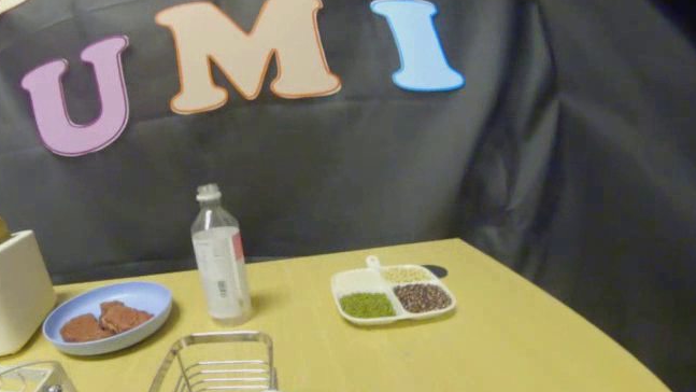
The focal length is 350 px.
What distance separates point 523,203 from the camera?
832 millimetres

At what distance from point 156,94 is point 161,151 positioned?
0.148 meters

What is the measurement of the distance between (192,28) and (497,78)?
0.701 meters

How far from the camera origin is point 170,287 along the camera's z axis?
1.726 ft

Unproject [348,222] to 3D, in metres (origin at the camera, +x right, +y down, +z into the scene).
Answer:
(0.000, 0.064, 0.761)

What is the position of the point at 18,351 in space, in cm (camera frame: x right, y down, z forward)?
(-47.4, 23.2, 29.4)

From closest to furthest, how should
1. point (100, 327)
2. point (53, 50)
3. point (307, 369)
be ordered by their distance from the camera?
1. point (307, 369)
2. point (100, 327)
3. point (53, 50)

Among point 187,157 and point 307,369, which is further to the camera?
point 187,157

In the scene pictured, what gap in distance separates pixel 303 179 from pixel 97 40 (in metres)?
0.623

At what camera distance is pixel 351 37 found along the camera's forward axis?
72.3 cm

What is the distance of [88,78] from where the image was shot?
602 mm

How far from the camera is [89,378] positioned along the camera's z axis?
27.1cm

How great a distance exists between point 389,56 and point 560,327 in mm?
674

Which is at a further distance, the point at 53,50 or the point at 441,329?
the point at 53,50

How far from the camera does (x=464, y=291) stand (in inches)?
18.33

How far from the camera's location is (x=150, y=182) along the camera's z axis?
66.4 cm

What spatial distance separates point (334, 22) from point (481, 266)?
64.2cm

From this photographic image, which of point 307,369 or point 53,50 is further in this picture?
point 53,50

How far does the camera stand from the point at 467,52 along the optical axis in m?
0.777

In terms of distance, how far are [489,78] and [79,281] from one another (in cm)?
114.6

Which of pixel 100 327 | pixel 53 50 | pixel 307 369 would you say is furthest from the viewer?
pixel 53 50

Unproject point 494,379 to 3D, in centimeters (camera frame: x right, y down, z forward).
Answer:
(15.3, 18.4, 27.5)

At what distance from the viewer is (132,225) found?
665mm
